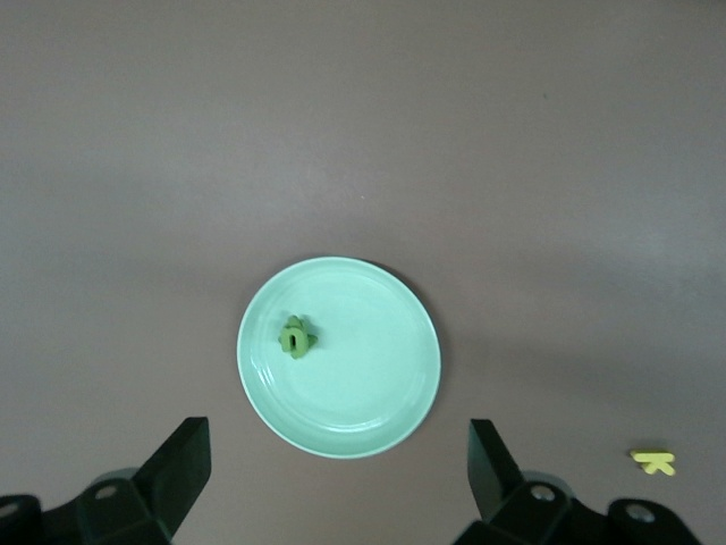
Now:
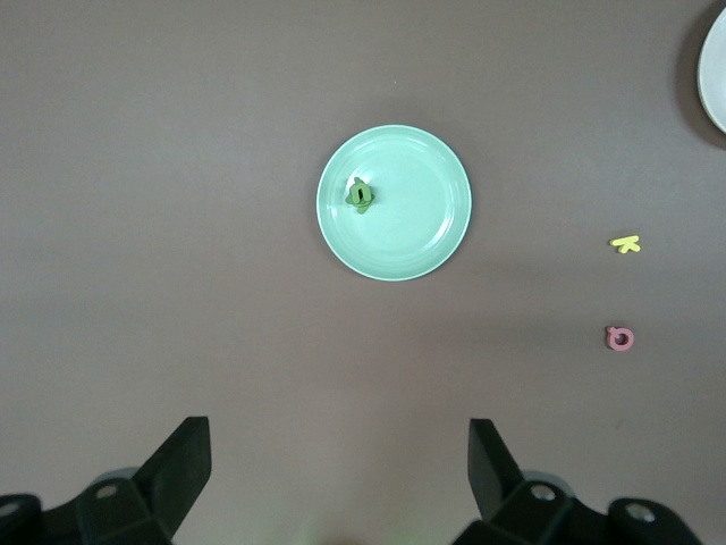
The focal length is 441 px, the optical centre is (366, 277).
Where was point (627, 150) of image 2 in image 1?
[669, 331]
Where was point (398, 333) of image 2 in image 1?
[329, 511]
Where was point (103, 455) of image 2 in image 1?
out of view
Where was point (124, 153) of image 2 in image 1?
[26, 236]
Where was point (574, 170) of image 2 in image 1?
[589, 346]
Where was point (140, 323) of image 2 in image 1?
[22, 437]
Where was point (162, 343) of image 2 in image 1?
[46, 466]
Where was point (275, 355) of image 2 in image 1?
hidden
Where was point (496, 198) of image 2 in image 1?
[477, 365]
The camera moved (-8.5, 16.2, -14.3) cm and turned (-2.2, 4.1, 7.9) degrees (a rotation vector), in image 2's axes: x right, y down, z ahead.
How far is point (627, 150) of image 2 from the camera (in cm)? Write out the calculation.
Same point in image 1: (669, 331)
Lens distortion: small
Corrected for the turn = (669, 331) rotated by (2.2, -4.1, -7.9) degrees = (627, 274)
Parallax in y = 274 - 150 = 124 px
Pixels from centre = 274 - 277 = -3 px
Depth = (focal length · move down - pixels from centre · move ahead) / parallax = (441 · 16.2 - (-3) · (-14.3)) / 124 = (7144.2 - 42.9) / 124 = 7101.3 / 124 = 57.3 cm
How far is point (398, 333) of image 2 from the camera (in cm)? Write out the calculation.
Same point in image 1: (329, 511)
Lens distortion: small
Corrected for the turn = (329, 511) rotated by (2.2, -4.1, -7.9) degrees = (329, 496)
Parallax in y = 496 - 333 = 163 px
Pixels from centre = 496 - 277 = 219 px
Depth = (focal length · move down - pixels from centre · move ahead) / parallax = (441 · 16.2 - 219 · (-14.3)) / 163 = (7144.2 - (-3131.7)) / 163 = 10275.9 / 163 = 63.0 cm
